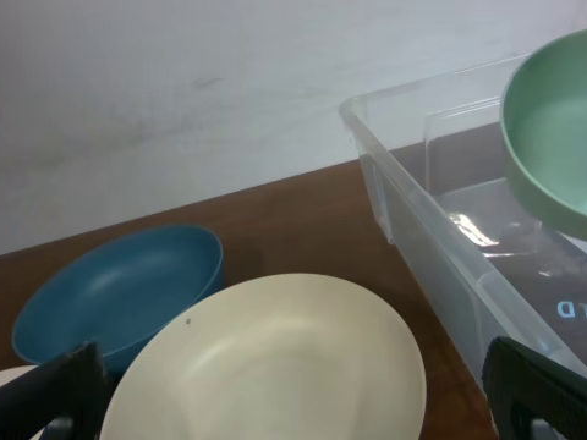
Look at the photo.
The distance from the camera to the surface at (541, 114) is twenty-four centimetres.
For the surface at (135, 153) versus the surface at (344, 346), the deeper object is the surface at (135, 153).
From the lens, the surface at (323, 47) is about fifty-four centimetres away.
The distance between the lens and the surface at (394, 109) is forty-two centimetres.
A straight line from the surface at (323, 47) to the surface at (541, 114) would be thirty-seven centimetres long.
